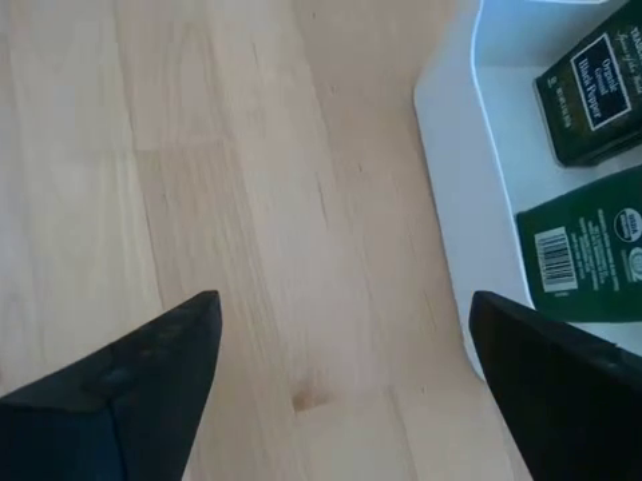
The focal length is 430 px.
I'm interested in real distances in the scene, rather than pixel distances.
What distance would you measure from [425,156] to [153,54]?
14.2 cm

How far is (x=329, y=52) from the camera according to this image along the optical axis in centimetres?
22.8

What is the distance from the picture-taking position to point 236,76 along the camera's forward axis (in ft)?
0.696

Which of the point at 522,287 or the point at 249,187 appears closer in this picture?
the point at 522,287

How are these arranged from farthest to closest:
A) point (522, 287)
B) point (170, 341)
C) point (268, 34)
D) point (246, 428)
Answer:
1. point (268, 34)
2. point (246, 428)
3. point (522, 287)
4. point (170, 341)

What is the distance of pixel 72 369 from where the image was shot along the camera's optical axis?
64 millimetres

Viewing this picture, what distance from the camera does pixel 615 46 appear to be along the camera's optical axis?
0.199 meters

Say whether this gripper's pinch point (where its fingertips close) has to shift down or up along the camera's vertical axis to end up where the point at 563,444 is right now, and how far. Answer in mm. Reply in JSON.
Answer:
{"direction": "down", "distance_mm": 18}

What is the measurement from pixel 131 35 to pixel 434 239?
6.93 inches

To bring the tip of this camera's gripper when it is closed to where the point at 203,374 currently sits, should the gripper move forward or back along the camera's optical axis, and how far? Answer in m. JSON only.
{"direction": "back", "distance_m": 0.020}

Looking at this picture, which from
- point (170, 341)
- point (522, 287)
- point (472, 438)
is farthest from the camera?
point (472, 438)

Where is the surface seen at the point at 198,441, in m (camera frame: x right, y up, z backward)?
(-0.048, -0.079, -0.170)

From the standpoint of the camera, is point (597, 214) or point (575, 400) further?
point (597, 214)

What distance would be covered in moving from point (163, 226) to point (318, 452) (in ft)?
0.379

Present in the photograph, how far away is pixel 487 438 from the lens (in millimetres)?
197

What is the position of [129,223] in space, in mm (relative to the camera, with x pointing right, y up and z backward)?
(-82, 7, -183)

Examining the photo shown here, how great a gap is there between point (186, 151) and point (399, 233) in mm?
107

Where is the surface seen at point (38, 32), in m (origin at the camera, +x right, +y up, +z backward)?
(-0.130, 0.095, -0.194)

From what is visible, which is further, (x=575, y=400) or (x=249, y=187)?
(x=249, y=187)

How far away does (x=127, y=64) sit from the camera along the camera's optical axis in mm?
201

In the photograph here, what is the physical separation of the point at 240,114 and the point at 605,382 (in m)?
0.182

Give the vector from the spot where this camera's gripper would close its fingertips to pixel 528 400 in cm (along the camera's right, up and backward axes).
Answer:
(3.4, -1.3, 2.2)

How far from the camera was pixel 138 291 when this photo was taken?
0.583ft

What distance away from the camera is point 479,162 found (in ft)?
0.556

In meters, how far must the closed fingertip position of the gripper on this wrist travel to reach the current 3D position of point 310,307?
0.085

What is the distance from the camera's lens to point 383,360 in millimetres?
195

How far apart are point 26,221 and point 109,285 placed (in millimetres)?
43
